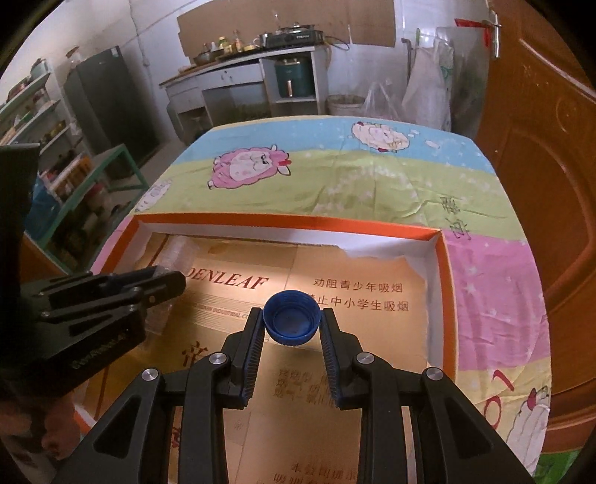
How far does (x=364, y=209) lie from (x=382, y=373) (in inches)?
6.73

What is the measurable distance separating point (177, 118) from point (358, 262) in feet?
6.68

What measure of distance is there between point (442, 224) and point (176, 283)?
0.779ft

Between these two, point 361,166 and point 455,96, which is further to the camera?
point 455,96

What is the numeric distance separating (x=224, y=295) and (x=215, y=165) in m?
0.22

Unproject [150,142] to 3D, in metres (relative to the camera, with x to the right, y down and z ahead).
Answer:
(-1.674, -1.313, 2.062)

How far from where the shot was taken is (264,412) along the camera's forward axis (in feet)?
0.38

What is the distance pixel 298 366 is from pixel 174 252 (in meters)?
0.13

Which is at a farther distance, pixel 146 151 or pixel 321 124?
pixel 146 151

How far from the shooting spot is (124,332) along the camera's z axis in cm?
7.9

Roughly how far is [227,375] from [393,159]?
0.29 m

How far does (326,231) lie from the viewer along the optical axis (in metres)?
0.17

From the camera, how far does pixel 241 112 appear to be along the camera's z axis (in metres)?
1.55

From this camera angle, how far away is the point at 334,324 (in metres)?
0.10

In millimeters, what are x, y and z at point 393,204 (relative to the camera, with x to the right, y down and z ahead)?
(99, -50, 209)

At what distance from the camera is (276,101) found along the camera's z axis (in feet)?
4.26

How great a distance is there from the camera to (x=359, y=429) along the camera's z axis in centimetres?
10.3

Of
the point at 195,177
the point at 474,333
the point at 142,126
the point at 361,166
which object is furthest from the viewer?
the point at 142,126

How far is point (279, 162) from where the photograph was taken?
0.924 feet

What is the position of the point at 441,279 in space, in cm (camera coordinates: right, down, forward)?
(9.9, 1.7, 13.1)

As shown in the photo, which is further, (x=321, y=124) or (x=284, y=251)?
(x=321, y=124)

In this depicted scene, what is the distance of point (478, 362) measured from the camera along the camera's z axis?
112 mm

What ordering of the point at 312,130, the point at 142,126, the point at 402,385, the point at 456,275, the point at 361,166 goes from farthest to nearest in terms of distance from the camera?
1. the point at 142,126
2. the point at 312,130
3. the point at 361,166
4. the point at 456,275
5. the point at 402,385
